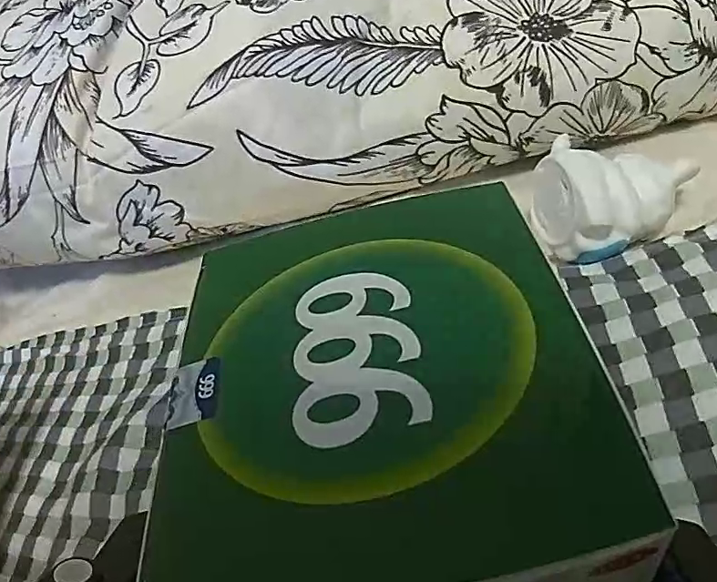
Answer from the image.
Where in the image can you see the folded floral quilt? (415, 45)
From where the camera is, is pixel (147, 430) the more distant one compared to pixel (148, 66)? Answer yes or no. no
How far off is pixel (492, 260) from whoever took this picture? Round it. 11 centimeters
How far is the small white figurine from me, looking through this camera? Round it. 20 centimeters
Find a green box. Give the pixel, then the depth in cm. (397, 410), 8 centimeters
